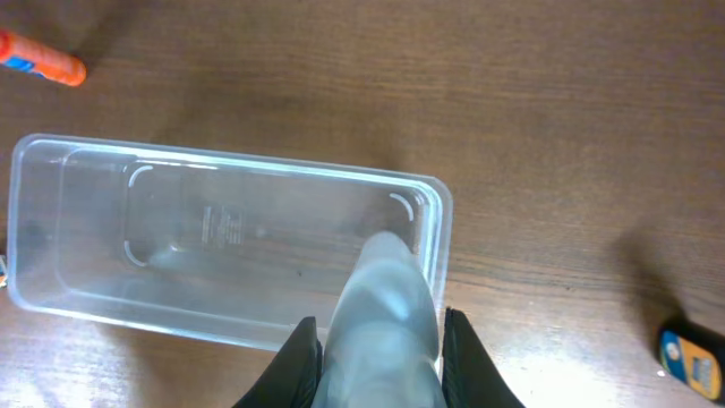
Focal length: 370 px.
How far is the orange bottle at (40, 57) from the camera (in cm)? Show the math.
Actual size ≈ 2.6 cm
Edges: (35, 73), (45, 46)
Size in the image = √((45 − 35)² + (73 − 46)²) = 29 px
Depth = focal length × actual size ÷ size in the image = 370 × 2.6 ÷ 29 = 33.2 cm
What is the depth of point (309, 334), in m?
0.082
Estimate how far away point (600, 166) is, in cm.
32.7
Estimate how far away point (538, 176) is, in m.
0.332
